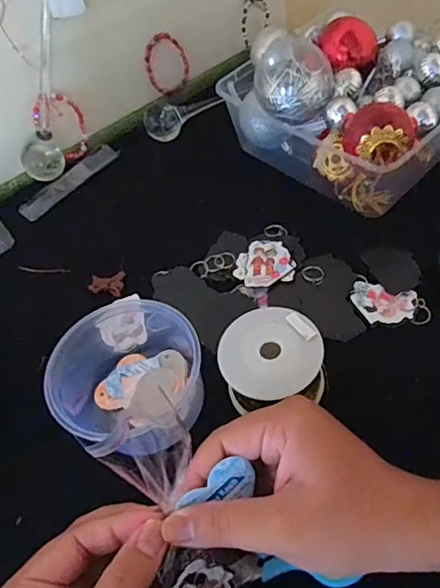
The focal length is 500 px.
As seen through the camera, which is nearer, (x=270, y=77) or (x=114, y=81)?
(x=270, y=77)

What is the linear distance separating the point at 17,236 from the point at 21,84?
0.458ft

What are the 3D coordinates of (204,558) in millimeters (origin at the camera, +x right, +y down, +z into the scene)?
(-8, 141, 266)

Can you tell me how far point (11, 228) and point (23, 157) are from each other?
3.17 inches

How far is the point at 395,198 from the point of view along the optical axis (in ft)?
1.46

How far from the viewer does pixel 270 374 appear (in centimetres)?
31.0

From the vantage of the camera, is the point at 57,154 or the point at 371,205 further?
the point at 57,154

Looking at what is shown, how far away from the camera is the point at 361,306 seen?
1.246ft

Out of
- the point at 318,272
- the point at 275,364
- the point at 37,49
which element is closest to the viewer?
the point at 275,364

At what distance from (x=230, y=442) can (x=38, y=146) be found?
1.279 feet

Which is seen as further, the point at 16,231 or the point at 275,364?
the point at 16,231

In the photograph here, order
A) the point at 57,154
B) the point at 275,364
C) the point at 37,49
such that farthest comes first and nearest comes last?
the point at 57,154 → the point at 37,49 → the point at 275,364

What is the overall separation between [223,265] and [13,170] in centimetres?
25.2

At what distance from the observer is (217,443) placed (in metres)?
0.26

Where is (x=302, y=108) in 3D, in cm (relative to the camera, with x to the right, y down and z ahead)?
(7.1, -15.4, 41.8)

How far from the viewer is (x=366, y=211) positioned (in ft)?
1.44

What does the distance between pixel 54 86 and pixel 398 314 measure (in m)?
0.39

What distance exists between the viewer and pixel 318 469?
0.23 metres

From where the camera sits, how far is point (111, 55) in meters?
0.53

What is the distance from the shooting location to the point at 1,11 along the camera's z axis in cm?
45.4

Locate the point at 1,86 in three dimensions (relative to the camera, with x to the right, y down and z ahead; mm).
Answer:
(-193, -186, 484)

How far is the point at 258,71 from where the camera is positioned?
0.43 m

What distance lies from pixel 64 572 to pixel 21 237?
0.32 metres
